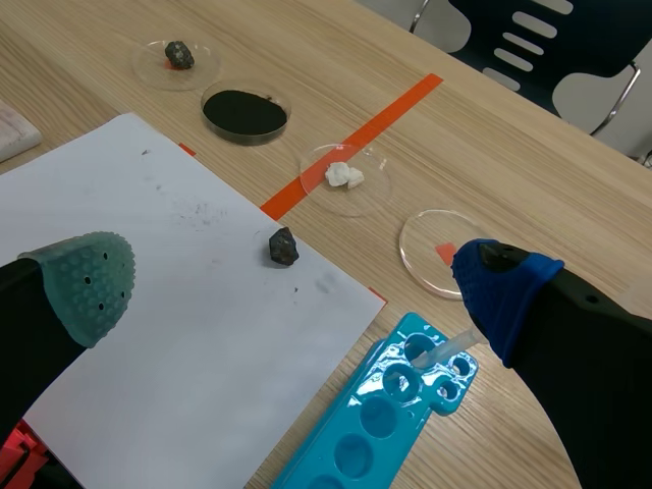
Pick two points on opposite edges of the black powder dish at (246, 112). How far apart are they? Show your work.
Actual size ≈ 8.6 cm
Edge pixels: (203, 113), (289, 113)
Size in the image = 289 - 203 = 86 px
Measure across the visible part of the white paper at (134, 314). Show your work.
Actual size ≈ 21.6 cm
Edge pixels: (41, 437), (232, 188)
Size in the image = √((232 - 41)² + (437 - 188)²) = 314 px
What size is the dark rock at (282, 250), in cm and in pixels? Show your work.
Actual size ≈ 2.8 cm
Edge pixels: (278, 231), (286, 265)
Size in the image = √((286 - 278)² + (265 - 231)²) = 35 px
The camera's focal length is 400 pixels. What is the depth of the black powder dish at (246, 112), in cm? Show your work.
Distance from the camera = focal length × actual size / size in the image = 400 × 8.6 / 86 = 40.0 cm
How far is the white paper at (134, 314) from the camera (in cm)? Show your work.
Distance from the camera = focal length × actual size / size in the image = 400 × 21.6 / 314 = 27.5 cm
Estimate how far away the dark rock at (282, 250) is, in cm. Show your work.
Distance from the camera = focal length × actual size / size in the image = 400 × 2.8 / 35 = 32.0 cm
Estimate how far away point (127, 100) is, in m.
0.385
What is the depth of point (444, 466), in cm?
25.9
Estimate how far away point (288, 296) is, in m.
0.304
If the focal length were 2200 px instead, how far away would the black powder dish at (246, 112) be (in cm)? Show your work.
Distance from the camera = focal length × actual size / size in the image = 2200 × 8.6 / 86 = 220.0 cm
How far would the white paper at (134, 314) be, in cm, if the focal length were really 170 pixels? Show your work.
Distance from the camera = focal length × actual size / size in the image = 170 × 21.6 / 314 = 11.7 cm
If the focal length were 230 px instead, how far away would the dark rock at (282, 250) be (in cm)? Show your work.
Distance from the camera = focal length × actual size / size in the image = 230 × 2.8 / 35 = 18.4 cm
